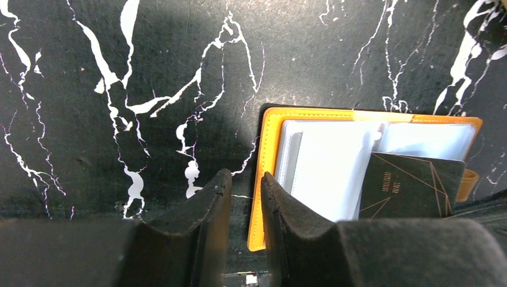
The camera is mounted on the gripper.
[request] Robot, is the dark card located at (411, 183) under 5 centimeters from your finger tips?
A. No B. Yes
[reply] A
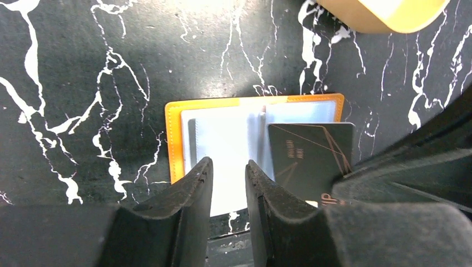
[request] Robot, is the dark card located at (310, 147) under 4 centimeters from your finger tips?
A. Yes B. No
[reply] B
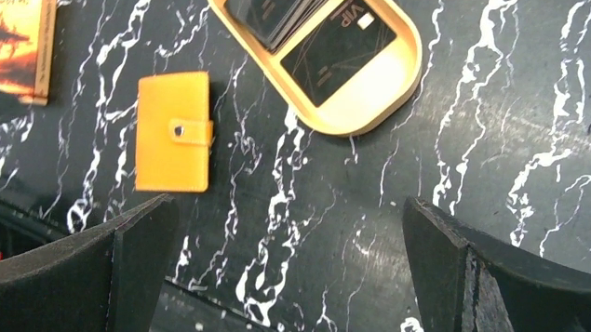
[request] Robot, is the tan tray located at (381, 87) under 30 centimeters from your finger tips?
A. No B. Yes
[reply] B
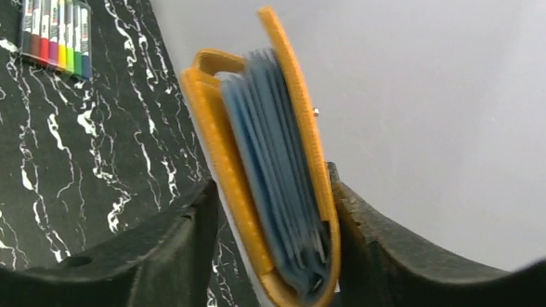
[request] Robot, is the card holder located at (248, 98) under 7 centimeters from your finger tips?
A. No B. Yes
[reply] B
